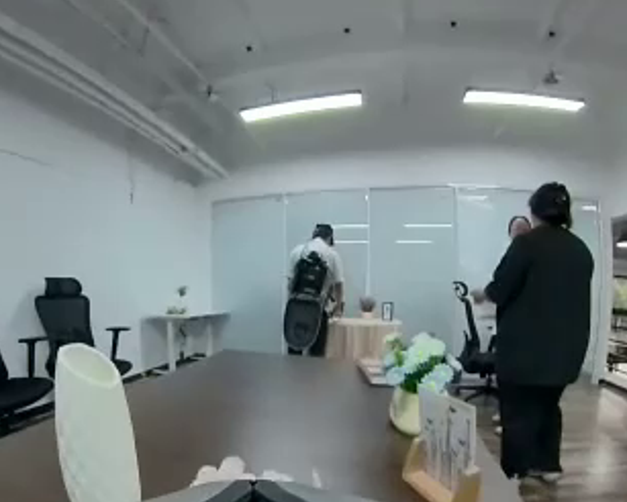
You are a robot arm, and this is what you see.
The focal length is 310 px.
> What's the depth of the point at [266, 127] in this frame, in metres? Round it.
4.4 m
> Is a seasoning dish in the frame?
No
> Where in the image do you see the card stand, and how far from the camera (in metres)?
[444, 456], 0.3 m
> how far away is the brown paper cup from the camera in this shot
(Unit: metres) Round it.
No brown paper cup in this image
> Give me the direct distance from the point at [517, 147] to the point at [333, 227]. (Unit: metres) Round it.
2.6 m
